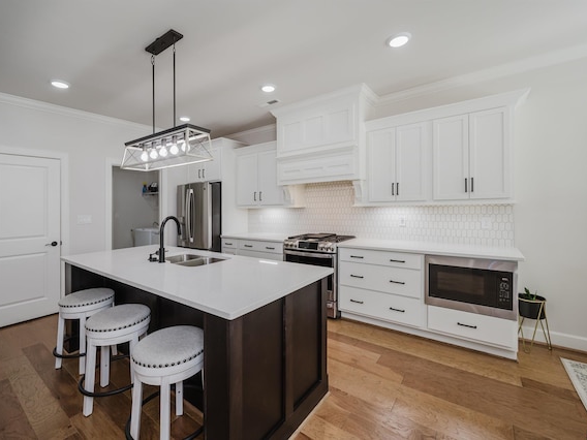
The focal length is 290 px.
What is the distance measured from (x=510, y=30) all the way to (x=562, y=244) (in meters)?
1.97

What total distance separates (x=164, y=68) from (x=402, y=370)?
137 inches

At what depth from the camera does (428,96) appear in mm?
3345

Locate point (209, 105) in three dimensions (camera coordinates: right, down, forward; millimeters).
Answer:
(-1110, -1496, 3740)

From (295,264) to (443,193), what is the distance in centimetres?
181

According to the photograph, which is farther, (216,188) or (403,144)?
(216,188)

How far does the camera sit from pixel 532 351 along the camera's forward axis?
276 cm

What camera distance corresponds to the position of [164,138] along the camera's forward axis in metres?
2.40

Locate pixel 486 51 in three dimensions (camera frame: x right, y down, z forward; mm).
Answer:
(1709, -1505, 2637)

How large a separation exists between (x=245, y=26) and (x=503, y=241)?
312 cm

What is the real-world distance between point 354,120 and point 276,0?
164cm

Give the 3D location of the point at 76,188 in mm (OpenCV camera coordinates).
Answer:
(-3001, -437, 3881)

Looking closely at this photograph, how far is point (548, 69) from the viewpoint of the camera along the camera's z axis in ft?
9.22

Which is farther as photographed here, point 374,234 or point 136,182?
point 136,182

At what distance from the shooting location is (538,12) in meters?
2.14

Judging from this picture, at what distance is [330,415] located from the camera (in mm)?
1918

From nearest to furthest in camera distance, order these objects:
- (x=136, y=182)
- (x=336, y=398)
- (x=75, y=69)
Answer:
(x=336, y=398) → (x=75, y=69) → (x=136, y=182)

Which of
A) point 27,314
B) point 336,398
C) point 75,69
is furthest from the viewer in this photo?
point 27,314

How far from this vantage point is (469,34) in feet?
7.77

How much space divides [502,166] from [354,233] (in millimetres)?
1753

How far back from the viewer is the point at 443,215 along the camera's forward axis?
130 inches

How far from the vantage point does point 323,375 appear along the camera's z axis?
6.86ft
